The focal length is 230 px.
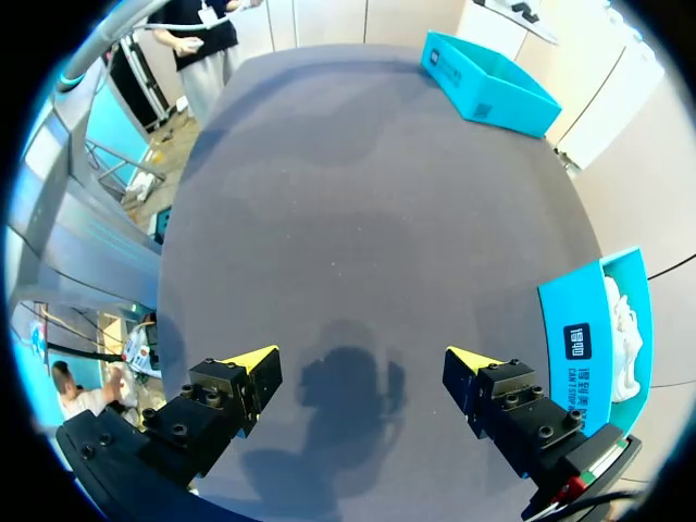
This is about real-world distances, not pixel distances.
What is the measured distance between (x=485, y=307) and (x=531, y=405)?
0.27 metres

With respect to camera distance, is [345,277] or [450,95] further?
[450,95]

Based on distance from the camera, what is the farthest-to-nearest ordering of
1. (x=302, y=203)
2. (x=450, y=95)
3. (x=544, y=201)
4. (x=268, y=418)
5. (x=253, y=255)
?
(x=450, y=95)
(x=544, y=201)
(x=302, y=203)
(x=253, y=255)
(x=268, y=418)

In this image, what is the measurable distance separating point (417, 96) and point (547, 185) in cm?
38.7

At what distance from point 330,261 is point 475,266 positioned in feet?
0.70

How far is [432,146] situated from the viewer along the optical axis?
0.38m

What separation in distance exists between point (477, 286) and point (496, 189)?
0.20m

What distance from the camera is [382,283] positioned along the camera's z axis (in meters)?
0.30

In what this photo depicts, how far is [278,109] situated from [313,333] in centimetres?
47.9

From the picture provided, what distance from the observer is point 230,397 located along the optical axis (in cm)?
6.3

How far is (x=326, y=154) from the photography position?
0.36m

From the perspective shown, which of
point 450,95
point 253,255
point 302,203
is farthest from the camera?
point 450,95

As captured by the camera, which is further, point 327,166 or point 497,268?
point 327,166

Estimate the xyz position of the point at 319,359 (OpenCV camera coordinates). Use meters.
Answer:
(-0.055, 0.115, 0.267)

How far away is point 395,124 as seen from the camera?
0.40 metres

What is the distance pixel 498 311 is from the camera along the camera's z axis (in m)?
0.30

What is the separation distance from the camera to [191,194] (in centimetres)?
32.9

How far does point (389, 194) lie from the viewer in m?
0.34

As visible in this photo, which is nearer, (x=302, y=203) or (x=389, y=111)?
(x=302, y=203)

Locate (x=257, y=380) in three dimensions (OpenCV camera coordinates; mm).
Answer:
(-46, 49, 83)

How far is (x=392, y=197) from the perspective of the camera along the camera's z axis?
13.40 inches

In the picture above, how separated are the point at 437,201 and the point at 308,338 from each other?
281 mm

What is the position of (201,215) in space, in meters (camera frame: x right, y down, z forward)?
(-0.278, -0.089, 0.317)
